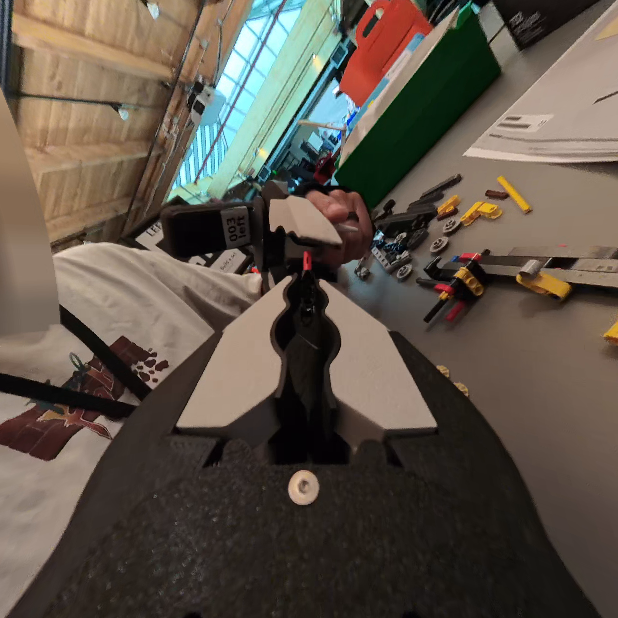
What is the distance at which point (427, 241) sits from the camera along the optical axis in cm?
28.3

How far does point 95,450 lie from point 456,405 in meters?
0.317

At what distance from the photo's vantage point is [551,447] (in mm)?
108

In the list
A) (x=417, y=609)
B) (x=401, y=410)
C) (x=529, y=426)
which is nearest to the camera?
(x=417, y=609)

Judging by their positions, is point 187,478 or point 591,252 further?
point 591,252

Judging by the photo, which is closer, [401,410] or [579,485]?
[401,410]

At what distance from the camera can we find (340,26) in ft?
15.678

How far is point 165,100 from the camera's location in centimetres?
436.3

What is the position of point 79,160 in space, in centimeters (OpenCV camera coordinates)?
(-296.7, -192.0, 335.9)

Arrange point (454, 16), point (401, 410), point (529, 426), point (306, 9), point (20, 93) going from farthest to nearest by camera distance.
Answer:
point (306, 9) → point (20, 93) → point (454, 16) → point (529, 426) → point (401, 410)

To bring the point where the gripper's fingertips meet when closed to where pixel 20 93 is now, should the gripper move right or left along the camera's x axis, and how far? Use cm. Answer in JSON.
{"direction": "left", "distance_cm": 282.5}

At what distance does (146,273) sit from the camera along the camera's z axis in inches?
16.17

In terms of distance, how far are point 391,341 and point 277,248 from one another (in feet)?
0.569

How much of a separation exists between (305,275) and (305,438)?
5.53 inches

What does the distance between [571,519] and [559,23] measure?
1.754 feet

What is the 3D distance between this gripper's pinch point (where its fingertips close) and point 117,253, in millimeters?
393

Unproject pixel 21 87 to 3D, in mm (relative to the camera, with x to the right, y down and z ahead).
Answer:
(-2808, -2160, 2531)

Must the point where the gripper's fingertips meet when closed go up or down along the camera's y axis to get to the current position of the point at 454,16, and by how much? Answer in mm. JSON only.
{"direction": "up", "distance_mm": 402}

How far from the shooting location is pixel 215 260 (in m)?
0.834

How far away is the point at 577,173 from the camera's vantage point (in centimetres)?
17.7

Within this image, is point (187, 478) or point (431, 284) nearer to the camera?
point (187, 478)

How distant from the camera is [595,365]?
0.112 metres

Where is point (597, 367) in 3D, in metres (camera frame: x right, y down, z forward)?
(0.123, 0.025, 0.111)

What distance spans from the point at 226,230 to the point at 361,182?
0.335 metres

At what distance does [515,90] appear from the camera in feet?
1.064

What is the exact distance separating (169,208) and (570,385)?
286 millimetres

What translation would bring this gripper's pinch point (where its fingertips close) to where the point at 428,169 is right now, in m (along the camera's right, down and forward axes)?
(0.187, -0.202, 0.252)
